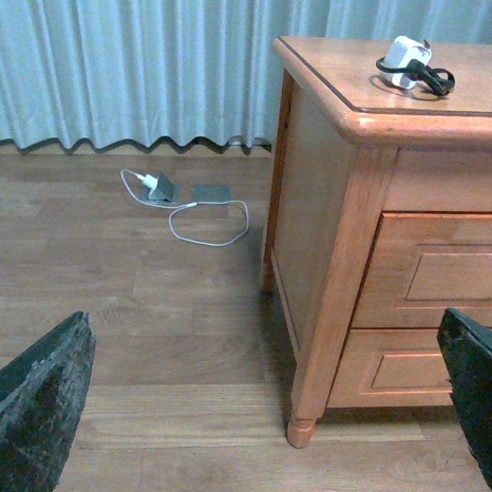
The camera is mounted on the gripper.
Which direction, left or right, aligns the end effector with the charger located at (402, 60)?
right
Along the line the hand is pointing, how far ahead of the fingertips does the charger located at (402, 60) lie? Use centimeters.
approx. 33.2 centimeters
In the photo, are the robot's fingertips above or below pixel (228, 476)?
above
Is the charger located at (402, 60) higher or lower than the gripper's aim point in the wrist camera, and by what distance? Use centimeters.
up 2.5 centimeters
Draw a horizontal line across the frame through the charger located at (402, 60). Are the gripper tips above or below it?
below
